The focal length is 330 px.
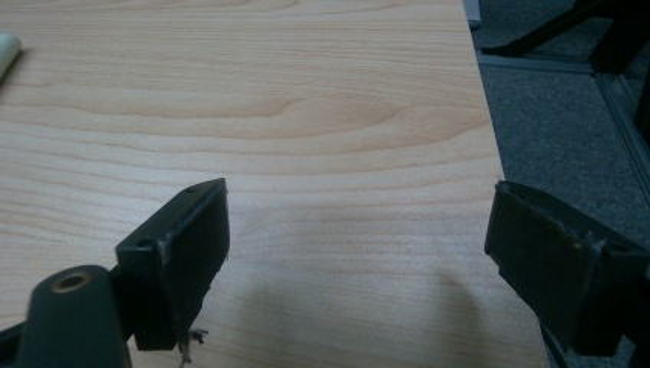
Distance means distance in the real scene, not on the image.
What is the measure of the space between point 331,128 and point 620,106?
1.260m

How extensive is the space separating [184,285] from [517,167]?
988 millimetres

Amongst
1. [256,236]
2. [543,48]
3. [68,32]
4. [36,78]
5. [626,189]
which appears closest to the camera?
[256,236]

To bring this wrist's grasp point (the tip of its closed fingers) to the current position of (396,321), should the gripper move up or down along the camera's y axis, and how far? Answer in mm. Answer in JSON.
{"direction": "down", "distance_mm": 38}

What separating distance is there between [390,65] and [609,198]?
944mm

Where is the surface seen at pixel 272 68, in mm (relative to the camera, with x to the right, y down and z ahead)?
(-29, -65, 187)

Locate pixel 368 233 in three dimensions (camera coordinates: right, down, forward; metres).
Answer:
(0.017, 0.019, 0.126)

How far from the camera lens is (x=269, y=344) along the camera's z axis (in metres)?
0.104

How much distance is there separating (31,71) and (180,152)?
11.8cm

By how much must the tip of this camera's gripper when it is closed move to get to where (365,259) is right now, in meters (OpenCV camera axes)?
(0.006, 0.021, 0.008)

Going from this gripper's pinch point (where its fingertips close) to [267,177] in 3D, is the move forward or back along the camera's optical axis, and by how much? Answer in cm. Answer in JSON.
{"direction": "forward", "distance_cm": 3.0}

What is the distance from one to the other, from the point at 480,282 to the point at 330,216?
5.8 centimetres

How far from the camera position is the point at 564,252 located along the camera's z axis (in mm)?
68

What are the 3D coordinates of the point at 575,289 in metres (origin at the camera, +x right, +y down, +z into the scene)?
(0.050, 0.021, 0.065)

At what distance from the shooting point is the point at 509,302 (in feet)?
0.361

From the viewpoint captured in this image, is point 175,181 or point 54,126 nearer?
point 175,181

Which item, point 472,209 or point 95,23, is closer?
point 472,209

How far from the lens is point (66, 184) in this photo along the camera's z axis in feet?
0.463

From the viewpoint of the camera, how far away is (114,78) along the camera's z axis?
0.598 feet

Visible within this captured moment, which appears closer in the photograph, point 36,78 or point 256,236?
point 256,236

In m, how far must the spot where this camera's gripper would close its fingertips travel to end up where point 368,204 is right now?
0.023

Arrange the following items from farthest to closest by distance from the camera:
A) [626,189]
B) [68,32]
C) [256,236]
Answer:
[626,189], [68,32], [256,236]

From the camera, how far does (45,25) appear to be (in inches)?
8.52

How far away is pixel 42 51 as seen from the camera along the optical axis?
199 millimetres

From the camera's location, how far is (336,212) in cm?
13.2

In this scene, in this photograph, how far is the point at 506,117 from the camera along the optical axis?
39.27 inches

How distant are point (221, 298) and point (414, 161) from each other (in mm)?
95
